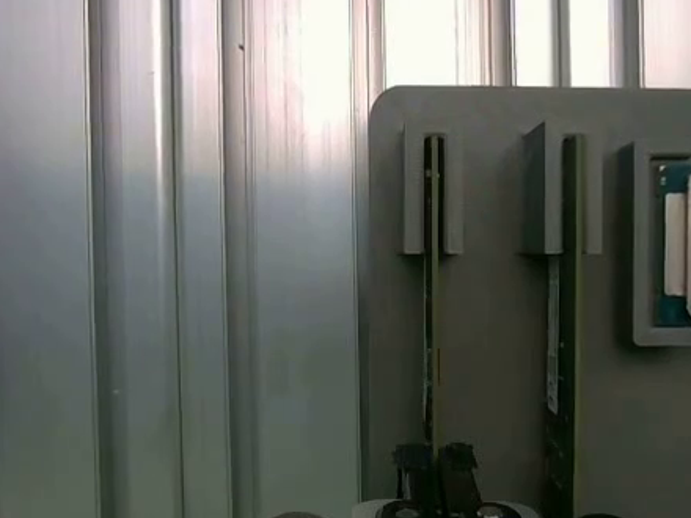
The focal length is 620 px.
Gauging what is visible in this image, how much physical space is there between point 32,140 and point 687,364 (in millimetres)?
207

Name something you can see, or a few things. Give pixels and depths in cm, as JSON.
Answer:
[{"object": "slatted counter", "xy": [209, 266], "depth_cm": 19.1}, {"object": "ram", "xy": [431, 327], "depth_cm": 16.6}, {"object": "grey holder", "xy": [498, 391], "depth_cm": 17.9}]

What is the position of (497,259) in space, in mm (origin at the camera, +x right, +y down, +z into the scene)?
(44, 0, 178)

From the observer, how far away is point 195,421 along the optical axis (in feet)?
0.628

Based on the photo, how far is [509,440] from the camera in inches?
7.02

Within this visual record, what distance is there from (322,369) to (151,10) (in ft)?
0.397

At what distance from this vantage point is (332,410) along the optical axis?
18.8 cm

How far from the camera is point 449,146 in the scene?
15.7cm

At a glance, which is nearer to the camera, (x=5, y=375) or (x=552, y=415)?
(x=552, y=415)

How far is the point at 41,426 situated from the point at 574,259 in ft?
0.532

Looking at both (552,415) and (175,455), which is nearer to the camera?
(552,415)

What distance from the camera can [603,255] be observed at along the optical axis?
0.574ft

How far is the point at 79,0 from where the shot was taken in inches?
7.55

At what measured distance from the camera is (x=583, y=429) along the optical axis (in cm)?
17.7

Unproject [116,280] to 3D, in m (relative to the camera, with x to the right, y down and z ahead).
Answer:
(-0.069, 0.006, 0.193)

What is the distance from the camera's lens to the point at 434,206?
15.7 centimetres
